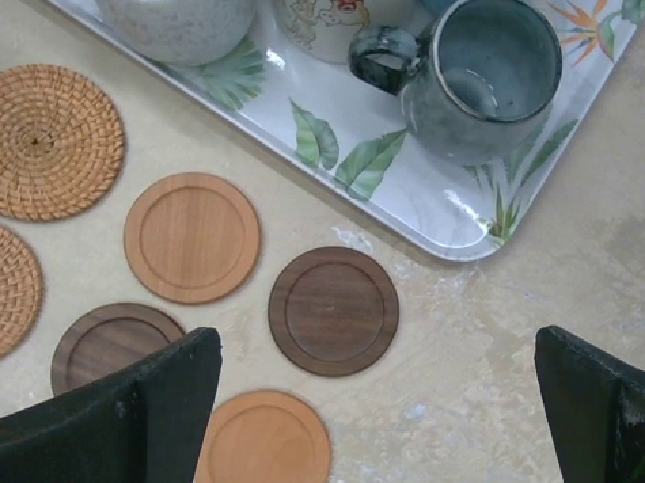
Input: How far away does the white cup near (177,2) sit from the point where this was shot?
(A) 28.7 centimeters (B) 61.7 centimeters
Output: (A) 28.7 centimeters
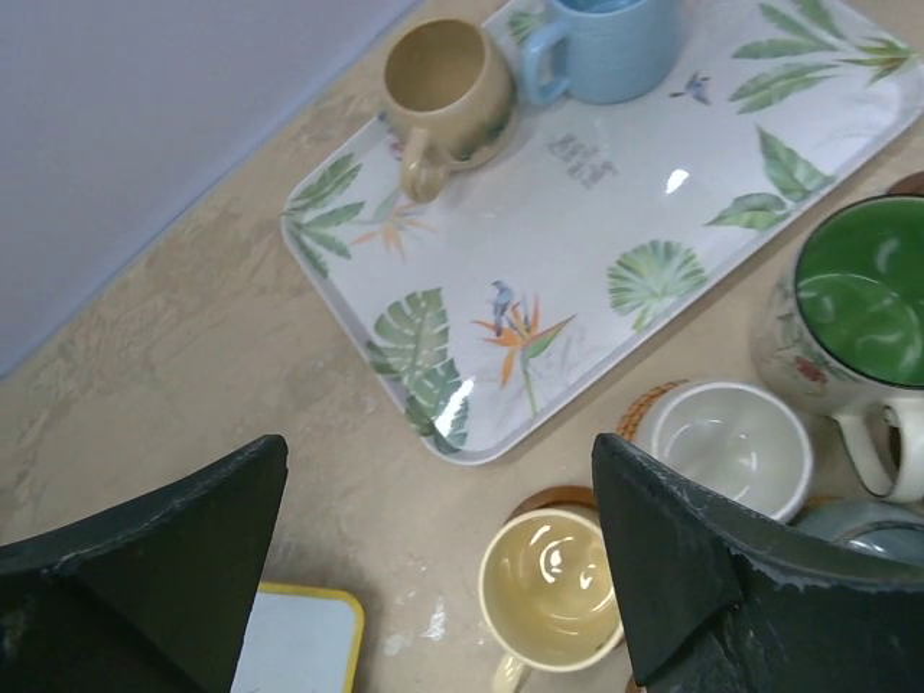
Input: How far away does the yellow cup near (469,116) sit from the point where this was shot?
(A) 25.4 centimeters (B) 10.4 centimeters (C) 16.2 centimeters (D) 39.7 centimeters
Output: (D) 39.7 centimeters
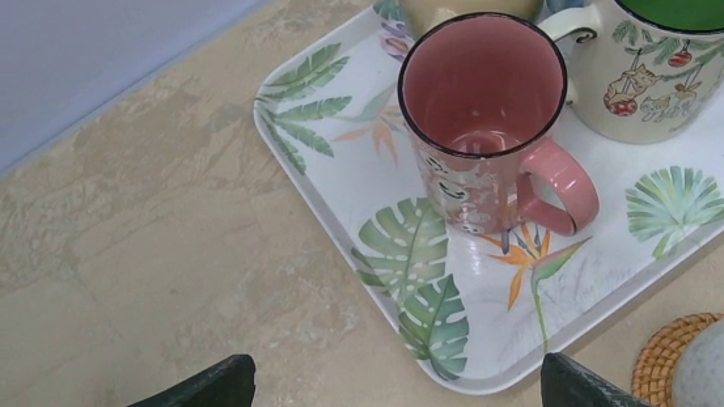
Input: How far away does the pink cup near (483,80) sit from the point where this was shot?
(A) 63.1 centimeters (B) 29.5 centimeters
Output: (B) 29.5 centimeters
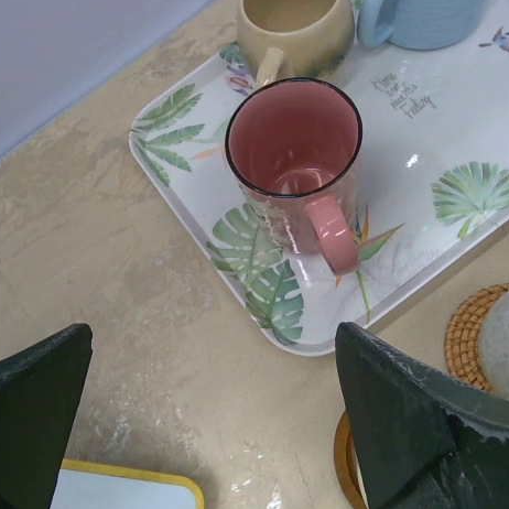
Input: How far away does the orange coaster near (464,365) sit from the point where this was shot?
(A) 14.6 centimeters (B) 146.3 centimeters (C) 31.5 centimeters (D) 67.9 centimeters
Output: (C) 31.5 centimeters
